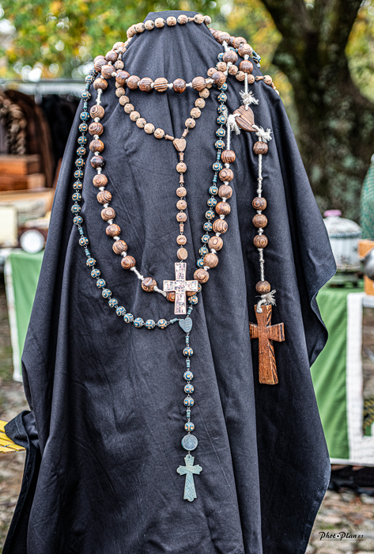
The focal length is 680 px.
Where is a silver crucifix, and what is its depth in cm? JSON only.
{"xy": [180, 287], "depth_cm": 105.6}
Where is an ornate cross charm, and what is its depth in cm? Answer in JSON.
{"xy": [266, 343], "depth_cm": 112.0}
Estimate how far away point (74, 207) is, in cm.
110.5
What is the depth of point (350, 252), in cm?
164.2
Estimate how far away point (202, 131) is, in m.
1.075
